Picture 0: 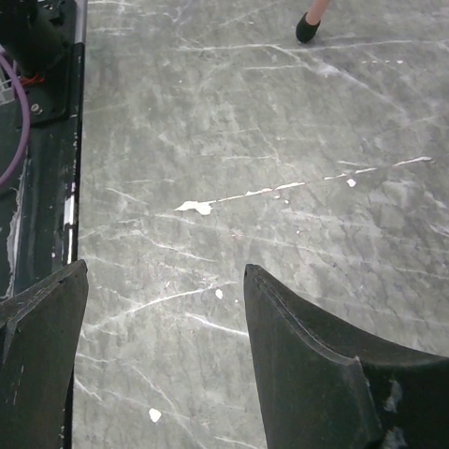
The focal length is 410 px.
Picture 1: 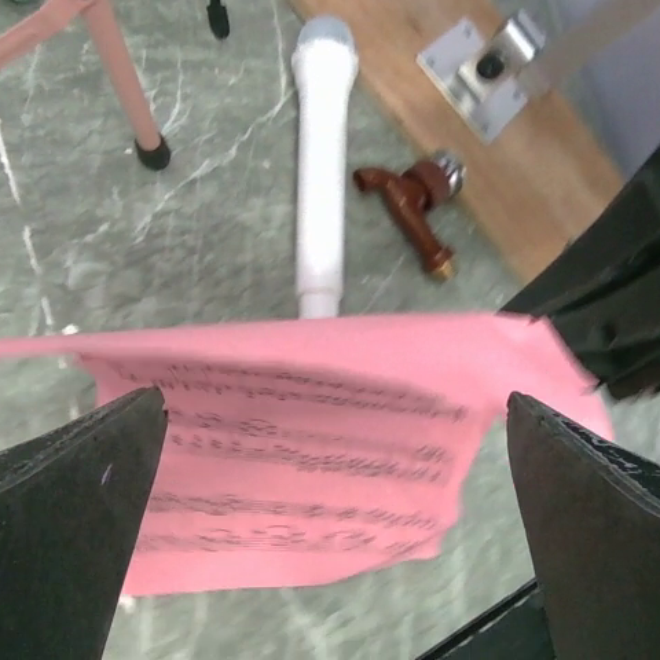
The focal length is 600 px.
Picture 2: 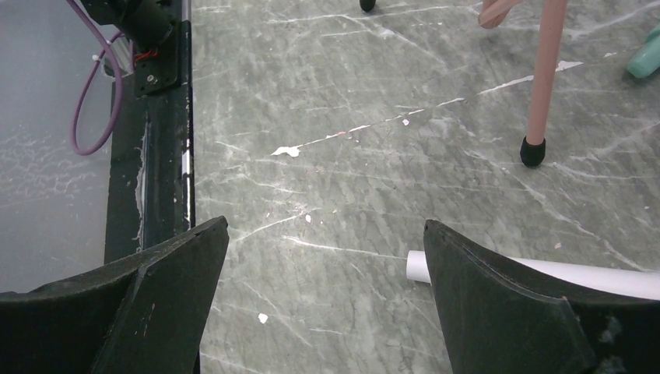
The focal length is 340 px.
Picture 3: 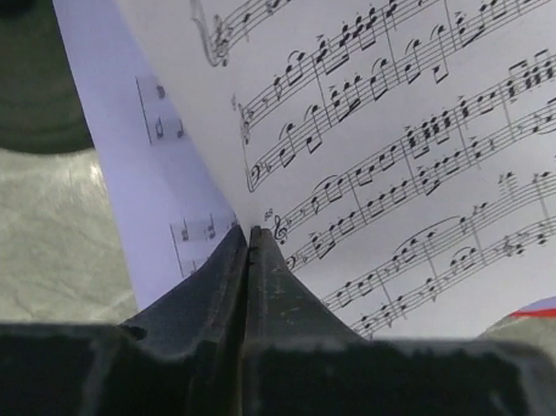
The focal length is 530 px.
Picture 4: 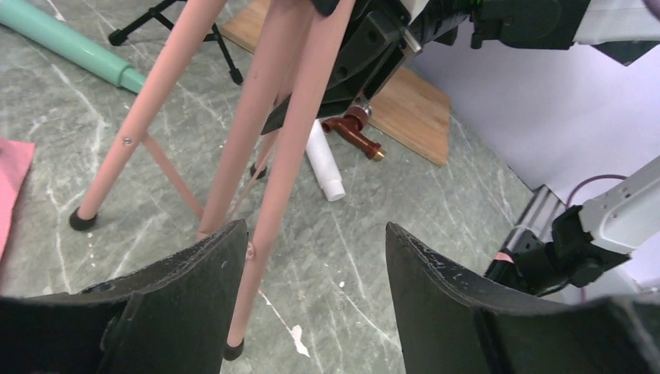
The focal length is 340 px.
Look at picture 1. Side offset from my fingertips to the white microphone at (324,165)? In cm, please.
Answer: left by 2.0
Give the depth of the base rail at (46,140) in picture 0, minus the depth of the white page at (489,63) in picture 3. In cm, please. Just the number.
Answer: 29.2
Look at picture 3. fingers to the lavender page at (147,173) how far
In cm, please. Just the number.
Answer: 5.5
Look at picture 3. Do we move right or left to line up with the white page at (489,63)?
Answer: right
